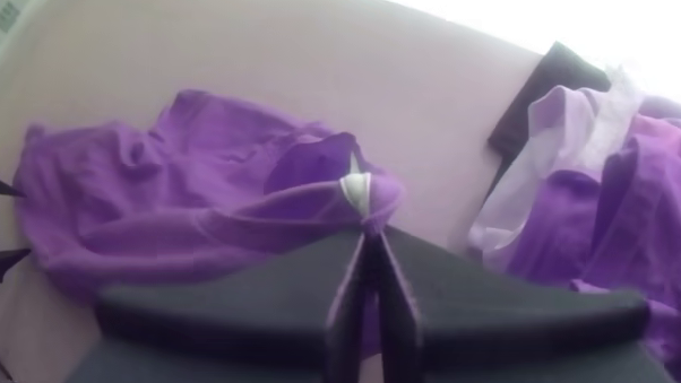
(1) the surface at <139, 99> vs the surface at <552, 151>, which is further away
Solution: surface at <139, 99>
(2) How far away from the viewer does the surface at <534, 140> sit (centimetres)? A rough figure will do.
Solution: 33
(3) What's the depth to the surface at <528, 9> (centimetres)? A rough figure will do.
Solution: 42
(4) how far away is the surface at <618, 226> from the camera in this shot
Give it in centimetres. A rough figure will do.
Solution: 17
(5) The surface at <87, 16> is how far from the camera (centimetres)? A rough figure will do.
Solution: 54
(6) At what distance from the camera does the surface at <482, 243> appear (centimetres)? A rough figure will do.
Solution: 34
